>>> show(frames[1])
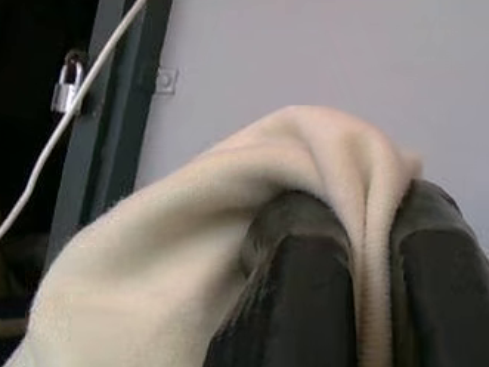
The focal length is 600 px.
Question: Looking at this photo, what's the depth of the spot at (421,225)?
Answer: 7.3 centimeters.

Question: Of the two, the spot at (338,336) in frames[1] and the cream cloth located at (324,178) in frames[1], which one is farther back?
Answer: The cream cloth located at (324,178) in frames[1].

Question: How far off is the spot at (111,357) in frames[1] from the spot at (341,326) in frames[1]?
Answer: 3.8 centimeters.

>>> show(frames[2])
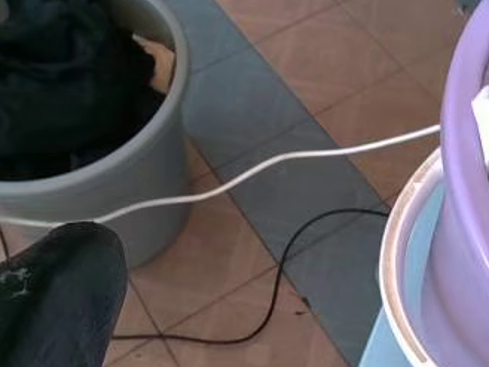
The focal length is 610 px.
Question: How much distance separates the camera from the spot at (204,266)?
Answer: 89.3 centimeters.

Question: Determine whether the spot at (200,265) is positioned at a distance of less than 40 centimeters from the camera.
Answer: No.

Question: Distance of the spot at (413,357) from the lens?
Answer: 28.4 centimeters.

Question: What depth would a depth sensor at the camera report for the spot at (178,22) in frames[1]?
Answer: 78.9 centimeters.

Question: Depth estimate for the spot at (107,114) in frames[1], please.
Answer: 77.8 centimeters.

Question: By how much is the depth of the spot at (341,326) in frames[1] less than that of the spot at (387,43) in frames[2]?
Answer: 98.9 centimeters.

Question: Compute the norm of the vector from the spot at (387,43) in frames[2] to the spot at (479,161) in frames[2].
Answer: 85.0 centimeters.

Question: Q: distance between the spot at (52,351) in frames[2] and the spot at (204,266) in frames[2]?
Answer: 82.9 centimeters.

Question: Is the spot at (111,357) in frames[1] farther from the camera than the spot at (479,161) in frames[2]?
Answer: No.

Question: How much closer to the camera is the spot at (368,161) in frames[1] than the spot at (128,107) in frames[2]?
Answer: 59.5 centimeters.

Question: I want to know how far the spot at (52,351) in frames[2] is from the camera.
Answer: 7.1 centimeters.

